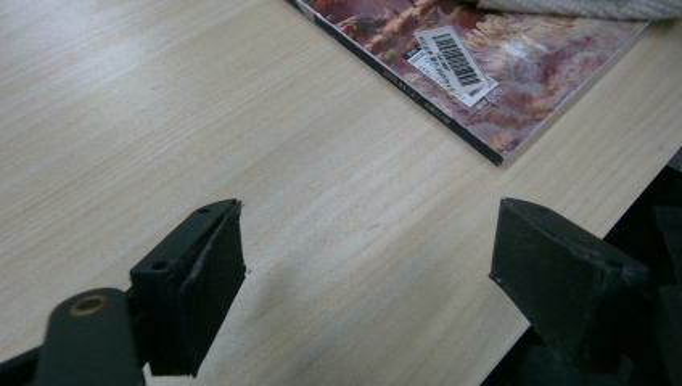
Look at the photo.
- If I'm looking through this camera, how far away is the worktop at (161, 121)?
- 15.0 cm
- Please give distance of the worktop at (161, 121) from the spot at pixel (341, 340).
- 11.6 cm
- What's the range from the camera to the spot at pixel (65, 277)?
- 12.0 cm
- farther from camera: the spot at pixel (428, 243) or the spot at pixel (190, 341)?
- The spot at pixel (428, 243)
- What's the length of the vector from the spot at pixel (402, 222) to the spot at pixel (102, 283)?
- 10.8 cm
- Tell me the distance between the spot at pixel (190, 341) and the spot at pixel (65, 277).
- 8.7 cm
